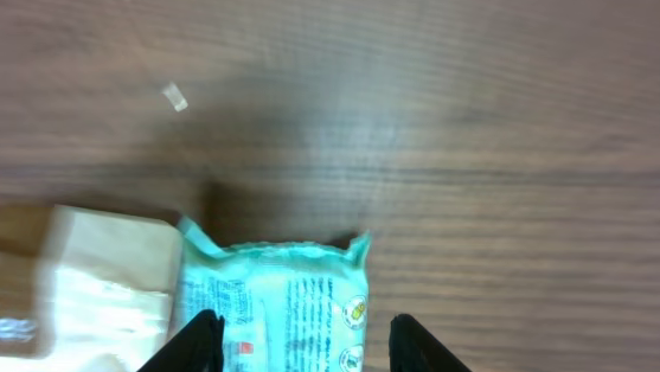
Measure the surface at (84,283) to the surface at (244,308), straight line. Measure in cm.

6.4cm

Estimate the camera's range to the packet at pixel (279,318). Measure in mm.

148mm

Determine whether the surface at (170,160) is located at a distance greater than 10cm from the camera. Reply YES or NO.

YES

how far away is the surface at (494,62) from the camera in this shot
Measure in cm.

18.3cm

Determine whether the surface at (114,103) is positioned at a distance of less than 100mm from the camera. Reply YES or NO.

NO

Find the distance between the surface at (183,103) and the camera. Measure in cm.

16.4cm

